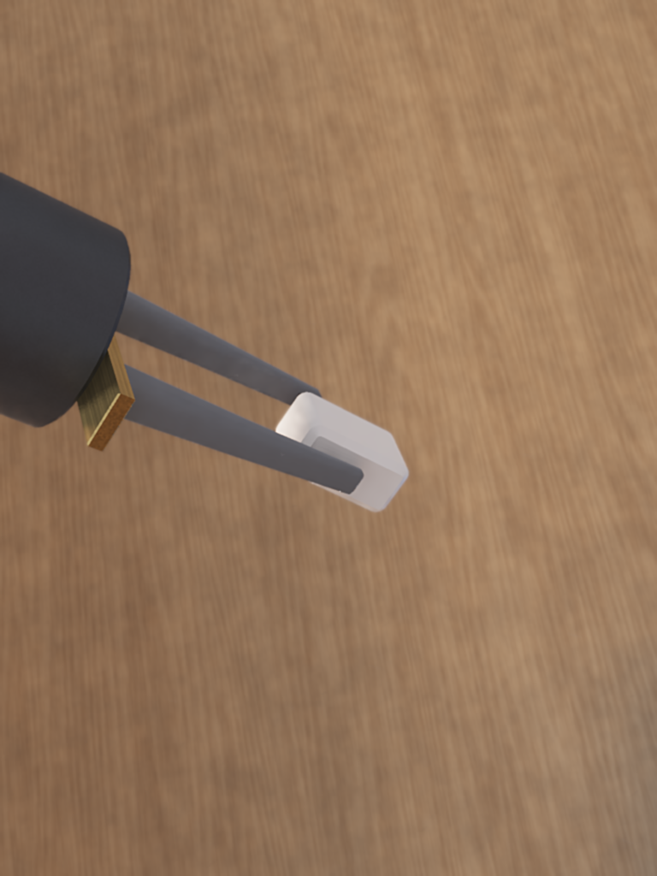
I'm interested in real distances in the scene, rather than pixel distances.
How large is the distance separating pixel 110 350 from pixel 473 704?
136.4 centimetres

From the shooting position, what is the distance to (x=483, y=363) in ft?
6.343

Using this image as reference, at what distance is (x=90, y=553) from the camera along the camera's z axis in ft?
5.914

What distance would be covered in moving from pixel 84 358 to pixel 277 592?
1.384 m

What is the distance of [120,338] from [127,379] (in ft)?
5.172

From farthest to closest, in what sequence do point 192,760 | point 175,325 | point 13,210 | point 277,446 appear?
point 192,760
point 175,325
point 277,446
point 13,210

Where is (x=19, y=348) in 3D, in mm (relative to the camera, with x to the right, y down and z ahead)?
(-95, -28, 403)

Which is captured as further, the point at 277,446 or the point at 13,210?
the point at 277,446

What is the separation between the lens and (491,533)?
1811 millimetres

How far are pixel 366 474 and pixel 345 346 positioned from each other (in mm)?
1474

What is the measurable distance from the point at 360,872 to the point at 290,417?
1.245 m

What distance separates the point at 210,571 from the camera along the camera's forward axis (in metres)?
1.790

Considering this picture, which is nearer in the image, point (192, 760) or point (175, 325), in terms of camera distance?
point (175, 325)

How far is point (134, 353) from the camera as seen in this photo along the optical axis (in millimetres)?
1946

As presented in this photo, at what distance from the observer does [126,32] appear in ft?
7.320

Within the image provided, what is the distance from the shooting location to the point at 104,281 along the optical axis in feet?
1.354

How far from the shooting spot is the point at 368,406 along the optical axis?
190.2 cm

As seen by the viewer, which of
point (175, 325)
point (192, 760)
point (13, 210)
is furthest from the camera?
point (192, 760)

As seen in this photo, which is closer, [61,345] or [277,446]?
[61,345]

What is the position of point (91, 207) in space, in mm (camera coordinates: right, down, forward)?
(-375, -364, 2066)

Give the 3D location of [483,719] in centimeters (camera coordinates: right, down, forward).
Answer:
(20.1, 36.4, 169.5)

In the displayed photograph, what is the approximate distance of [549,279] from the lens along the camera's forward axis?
6.556ft

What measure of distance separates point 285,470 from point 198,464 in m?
1.416
